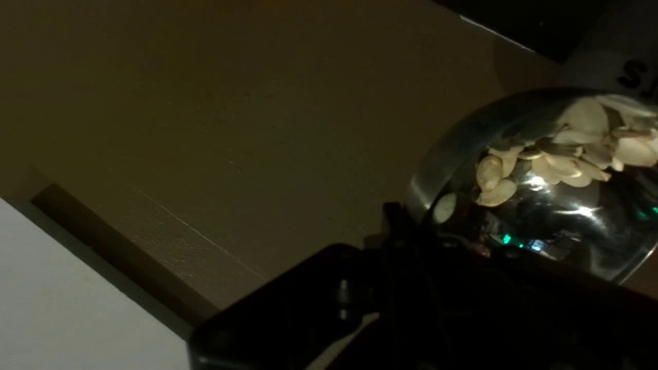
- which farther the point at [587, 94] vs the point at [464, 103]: the point at [464, 103]
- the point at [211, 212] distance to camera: 50.5 cm
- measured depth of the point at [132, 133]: 54.5 cm
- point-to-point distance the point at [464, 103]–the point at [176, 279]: 44.0 cm
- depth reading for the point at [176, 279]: 49.3 cm
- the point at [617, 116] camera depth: 14.1 cm
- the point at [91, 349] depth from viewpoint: 45.3 cm
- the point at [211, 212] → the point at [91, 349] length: 21.1 cm
